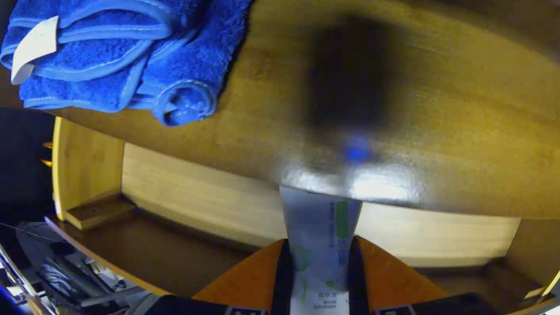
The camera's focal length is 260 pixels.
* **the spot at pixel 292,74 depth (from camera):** 118 millimeters
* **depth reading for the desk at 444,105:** 106 millimeters
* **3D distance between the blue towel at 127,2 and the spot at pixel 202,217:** 220 millimeters
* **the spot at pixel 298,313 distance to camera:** 117 millimeters
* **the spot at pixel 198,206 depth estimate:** 242 millimeters
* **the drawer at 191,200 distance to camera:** 243 millimeters
